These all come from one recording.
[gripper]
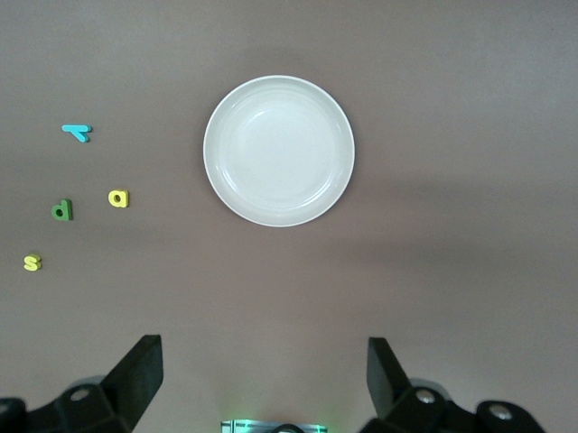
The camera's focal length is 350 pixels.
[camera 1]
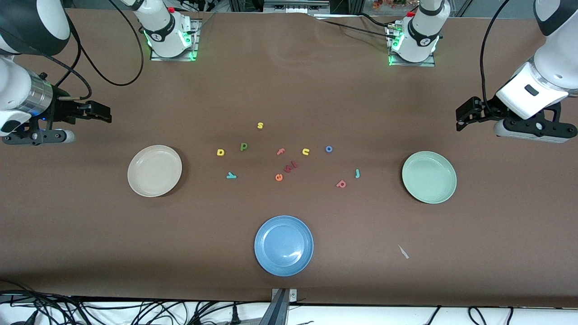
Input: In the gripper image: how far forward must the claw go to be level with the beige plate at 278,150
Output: 32.8 centimetres
